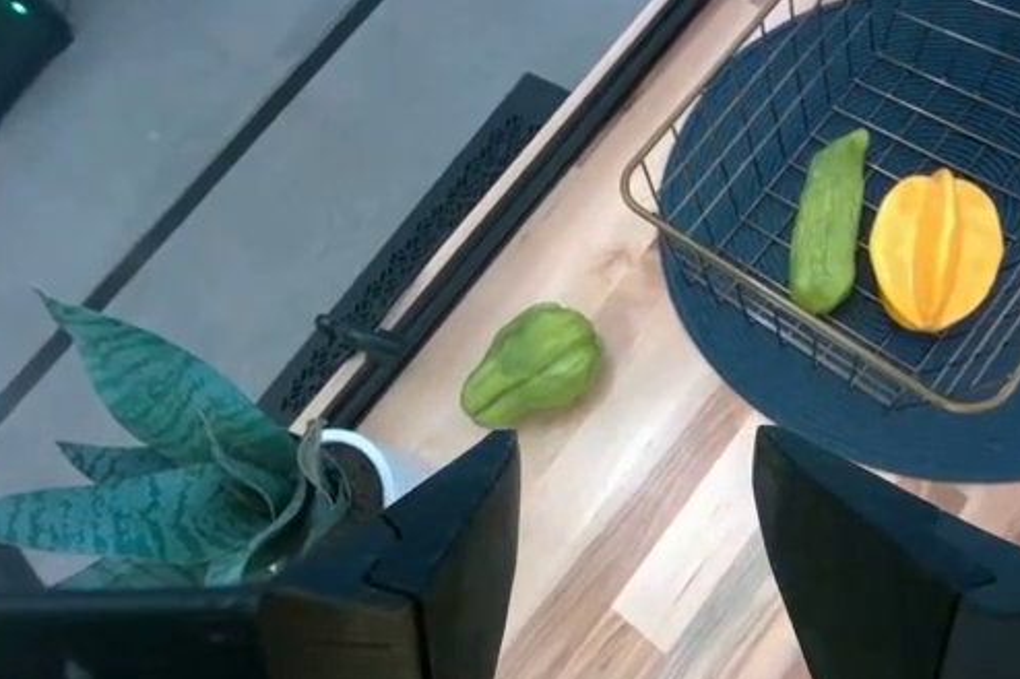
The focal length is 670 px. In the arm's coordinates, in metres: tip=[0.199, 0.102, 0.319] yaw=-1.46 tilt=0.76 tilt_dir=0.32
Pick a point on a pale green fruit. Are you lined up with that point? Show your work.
Pale green fruit: at (529, 364)
Spot straight below the gripper: (698, 575)
Offset right in the image ≈ -0.096 m
Offset up in the image ≈ 0.127 m
Image right, in the arm's axes = (cos(yaw), sin(yaw)) = (cos(-1.46), sin(-1.46)) = (0.111, -0.994)
Image up, in the arm's axes = (-sin(yaw), cos(yaw)) = (0.994, 0.111)
Move = offset right × image right + offset up × image up = -0.096 × (0.111, -0.994) + 0.127 × (0.994, 0.111) = (0.116, 0.110) m
Target = tip + move = (0.199, 0.102) + (0.116, 0.110) = (0.315, 0.212) m
Distance to move = √(0.116² + 0.110²) = 0.160 m
Lined up (within 0.02 m)? 0.160 ≥ 0.02, so no
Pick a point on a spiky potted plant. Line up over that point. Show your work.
Spiky potted plant: at (176, 430)
Spot straight below the gripper: (698, 575)
Offset right in the image ≈ -0.245 m
Offset up in the image ≈ 0.061 m
Image right, in the arm's axes = (cos(yaw), sin(yaw)) = (cos(-1.46), sin(-1.46)) = (0.111, -0.994)
Image up, in the arm's axes = (-sin(yaw), cos(yaw)) = (0.994, 0.111)
Move = offset right × image right + offset up × image up = -0.245 × (0.111, -0.994) + 0.061 × (0.994, 0.111) = (0.033, 0.250) m
Target = tip + move = (0.199, 0.102) + (0.033, 0.250) = (0.232, 0.352) m
Distance to move = √(0.033² + 0.250²) = 0.252 m
Lined up before the move (within 0.02 m)? 0.252 ≥ 0.02, so no
